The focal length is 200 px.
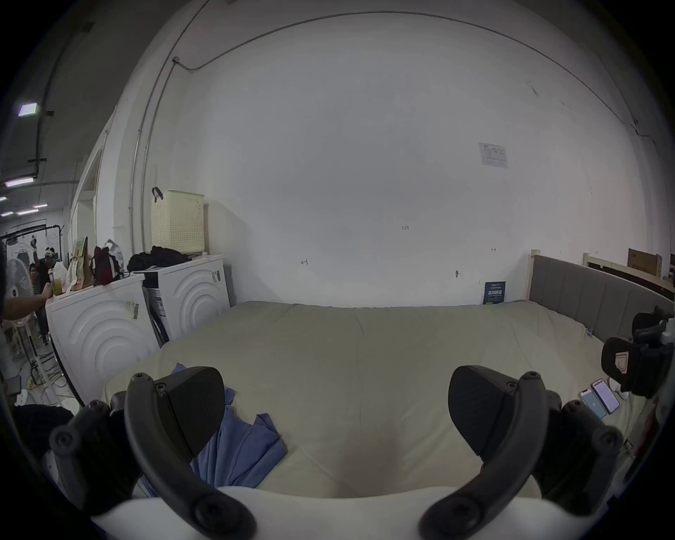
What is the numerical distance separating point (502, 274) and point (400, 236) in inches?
30.75

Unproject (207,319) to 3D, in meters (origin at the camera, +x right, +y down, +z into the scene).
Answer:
(-0.855, 0.317, 1.106)

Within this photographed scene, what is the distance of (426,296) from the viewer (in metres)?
1.192

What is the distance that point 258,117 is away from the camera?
116.7 centimetres

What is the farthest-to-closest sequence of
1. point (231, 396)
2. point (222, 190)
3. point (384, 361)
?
point (222, 190), point (384, 361), point (231, 396)

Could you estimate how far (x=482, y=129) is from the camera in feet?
2.929

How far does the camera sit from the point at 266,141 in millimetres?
1196

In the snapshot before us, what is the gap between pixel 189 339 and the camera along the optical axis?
0.749 metres

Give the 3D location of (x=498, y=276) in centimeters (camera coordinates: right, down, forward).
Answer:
(108.9, 4.1, 106.6)

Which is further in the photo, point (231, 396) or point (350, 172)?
point (350, 172)

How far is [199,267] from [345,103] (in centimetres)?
144.2

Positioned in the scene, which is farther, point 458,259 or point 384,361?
point 458,259

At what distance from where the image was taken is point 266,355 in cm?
69.1

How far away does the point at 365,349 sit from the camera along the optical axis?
72.0 cm

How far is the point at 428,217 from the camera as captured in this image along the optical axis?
43.48 inches

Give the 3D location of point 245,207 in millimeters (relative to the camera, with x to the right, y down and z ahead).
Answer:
(-677, -462, 1323)

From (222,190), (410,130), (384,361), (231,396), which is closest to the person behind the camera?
(231,396)

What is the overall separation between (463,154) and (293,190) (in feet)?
3.767

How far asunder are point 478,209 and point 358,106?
1.035 metres

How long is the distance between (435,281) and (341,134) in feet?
3.678

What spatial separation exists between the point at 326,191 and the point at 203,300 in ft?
3.462

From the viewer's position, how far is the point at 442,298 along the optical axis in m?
1.174

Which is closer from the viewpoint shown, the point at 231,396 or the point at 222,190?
the point at 231,396
